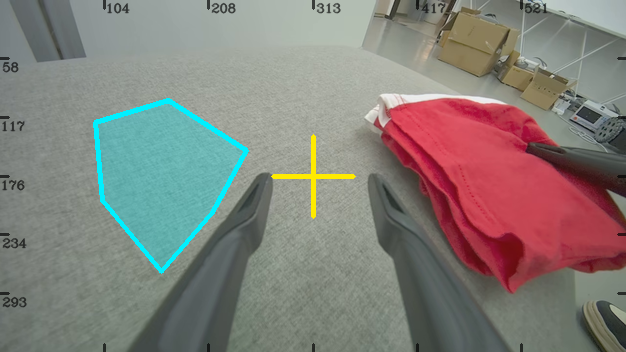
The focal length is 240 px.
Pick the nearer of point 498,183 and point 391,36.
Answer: Point 498,183.
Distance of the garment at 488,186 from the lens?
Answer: 16.2 cm.
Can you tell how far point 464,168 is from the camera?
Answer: 16.5 cm.
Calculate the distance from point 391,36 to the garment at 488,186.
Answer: 314.3 cm.
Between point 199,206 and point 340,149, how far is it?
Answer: 11.1 cm.
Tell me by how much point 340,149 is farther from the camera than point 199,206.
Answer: 6.8 cm.
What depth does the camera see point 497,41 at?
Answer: 204.4 cm.
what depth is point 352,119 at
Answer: 23.4 cm.
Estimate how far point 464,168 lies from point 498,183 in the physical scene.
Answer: 2.8 cm.
